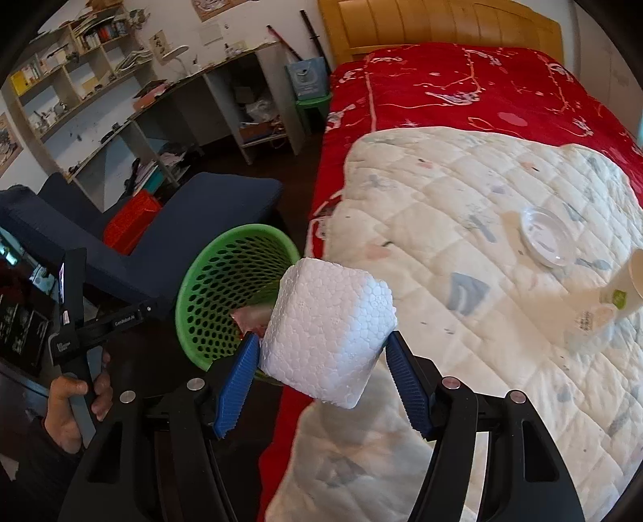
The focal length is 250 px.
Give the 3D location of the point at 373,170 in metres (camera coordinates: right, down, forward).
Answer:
(0.082, -0.161, 0.359)

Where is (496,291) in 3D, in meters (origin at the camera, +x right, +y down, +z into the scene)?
(0.173, 0.018, 0.199)

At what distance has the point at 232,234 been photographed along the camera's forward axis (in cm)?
45.4

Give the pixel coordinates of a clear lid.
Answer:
(547, 237)

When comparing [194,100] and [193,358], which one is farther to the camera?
[194,100]

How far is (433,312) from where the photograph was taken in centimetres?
20.0

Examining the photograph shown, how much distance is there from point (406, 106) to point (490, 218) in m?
0.419

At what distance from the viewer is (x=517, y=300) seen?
19.1cm

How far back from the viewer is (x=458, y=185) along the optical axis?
286mm

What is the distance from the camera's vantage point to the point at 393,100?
0.513 m

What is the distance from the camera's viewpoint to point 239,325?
537mm

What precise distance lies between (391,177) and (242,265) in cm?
36.0

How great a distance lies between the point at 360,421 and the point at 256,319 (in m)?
0.431

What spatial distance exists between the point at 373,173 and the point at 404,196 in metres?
0.085

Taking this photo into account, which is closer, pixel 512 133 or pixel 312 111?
pixel 512 133

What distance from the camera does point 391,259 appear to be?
0.242 metres

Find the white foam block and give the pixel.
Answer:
(330, 329)

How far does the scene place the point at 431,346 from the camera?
0.185 m

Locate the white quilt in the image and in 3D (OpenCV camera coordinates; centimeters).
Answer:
[462,209], at (17.3, -7.8, 26.0)

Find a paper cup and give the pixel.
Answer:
(627, 289)
